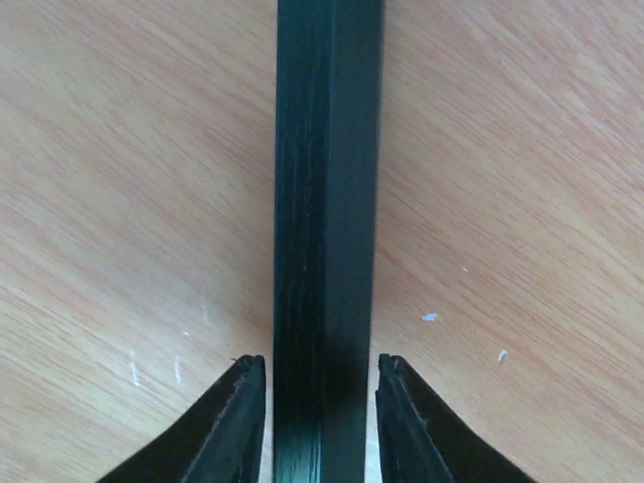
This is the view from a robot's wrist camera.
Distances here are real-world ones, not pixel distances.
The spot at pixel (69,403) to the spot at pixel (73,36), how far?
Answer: Approx. 102 mm.
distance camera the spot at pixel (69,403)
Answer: Approx. 114 mm.
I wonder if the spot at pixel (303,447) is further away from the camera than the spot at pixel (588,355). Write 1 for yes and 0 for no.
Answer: 0
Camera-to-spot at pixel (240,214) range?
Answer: Approx. 109 mm.
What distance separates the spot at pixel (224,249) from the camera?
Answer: Approx. 110 mm.
